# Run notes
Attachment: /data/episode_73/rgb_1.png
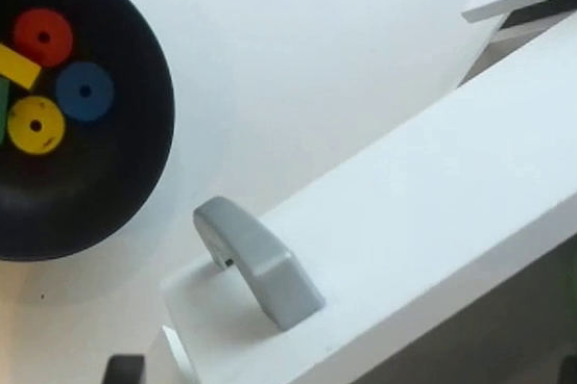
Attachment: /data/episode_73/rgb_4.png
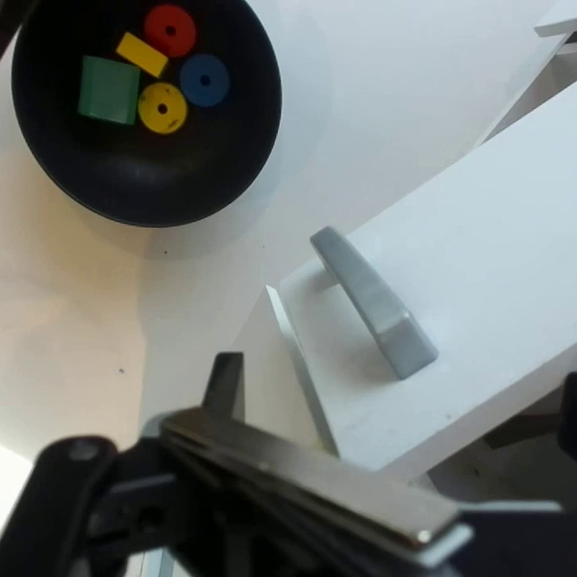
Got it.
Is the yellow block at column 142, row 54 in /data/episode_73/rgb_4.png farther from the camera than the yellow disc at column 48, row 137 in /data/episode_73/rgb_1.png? No
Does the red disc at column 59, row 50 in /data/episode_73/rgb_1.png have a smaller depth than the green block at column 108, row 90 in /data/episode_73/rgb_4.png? No
